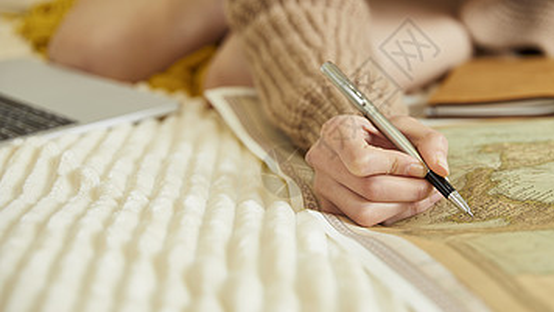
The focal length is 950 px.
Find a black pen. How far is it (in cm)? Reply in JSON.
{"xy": [391, 133], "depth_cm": 62.3}
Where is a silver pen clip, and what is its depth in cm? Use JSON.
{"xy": [346, 86], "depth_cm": 63.9}
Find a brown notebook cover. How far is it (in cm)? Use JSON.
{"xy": [506, 88], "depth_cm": 84.9}
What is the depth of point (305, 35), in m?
0.78
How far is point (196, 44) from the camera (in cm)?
107.1
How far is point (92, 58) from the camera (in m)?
1.04
